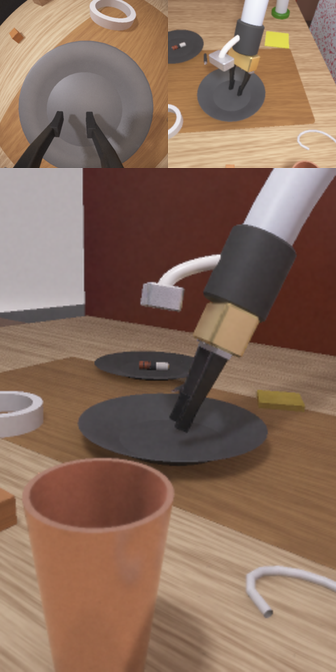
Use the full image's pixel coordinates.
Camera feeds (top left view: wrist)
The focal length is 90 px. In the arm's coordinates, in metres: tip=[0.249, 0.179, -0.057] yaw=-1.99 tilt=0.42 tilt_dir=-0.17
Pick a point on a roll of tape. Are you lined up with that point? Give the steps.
Roll of tape: at (111, 21)
Going straight down, the gripper lands at: (77, 113)
Gap right in the image ≈ 0.061 m
Gap up in the image ≈ 0.155 m
Image right, in the arm's axes = (cos(yaw), sin(yaw)) = (cos(-1.99), sin(-1.99)) = (-0.407, -0.913)
Image up, in the arm's axes = (-sin(yaw), cos(yaw)) = (0.913, -0.407)
Move = gap right · image right + gap up · image up = 0.061 · (-0.407, -0.913) + 0.155 · (0.913, -0.407) = (0.117, -0.119) m
Target = tip + move = (0.249, 0.179) + (0.117, -0.119) = (0.366, 0.060) m
Distance to move = √(0.117² + (-0.119)²) = 0.167 m
Lined up (within 0.02 m)? 0.167 ≥ 0.02, so no
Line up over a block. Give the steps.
Block: at (16, 35)
Going straight down, the gripper lands at: (77, 113)
Gap right in the image ≈ -0.141 m
Gap up in the image ≈ 0.157 m
Image right, in the arm's axes = (cos(yaw), sin(yaw)) = (cos(-1.99), sin(-1.99)) = (-0.407, -0.913)
Image up, in the arm's axes = (-sin(yaw), cos(yaw)) = (0.913, -0.407)
Move = gap right · image right + gap up · image up = -0.141 · (-0.407, -0.913) + 0.157 · (0.913, -0.407) = (0.201, 0.065) m
Target = tip + move = (0.249, 0.179) + (0.201, 0.065) = (0.450, 0.244) m
Distance to move = √(0.201² + 0.065²) = 0.211 m
Lined up to begin with (within 0.02 m)? 0.211 ≥ 0.02, so no
